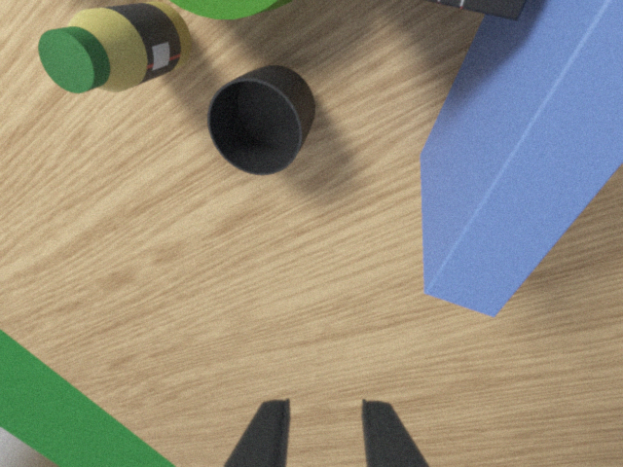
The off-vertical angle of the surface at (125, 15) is 0°.
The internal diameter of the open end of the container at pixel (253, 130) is 58 mm.
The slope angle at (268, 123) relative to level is 0°.
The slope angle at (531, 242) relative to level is 0°.
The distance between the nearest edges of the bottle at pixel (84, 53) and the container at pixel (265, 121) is 40 mm.
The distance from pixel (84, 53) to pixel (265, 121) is 118 mm.
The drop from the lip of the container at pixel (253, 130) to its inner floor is 43 mm.
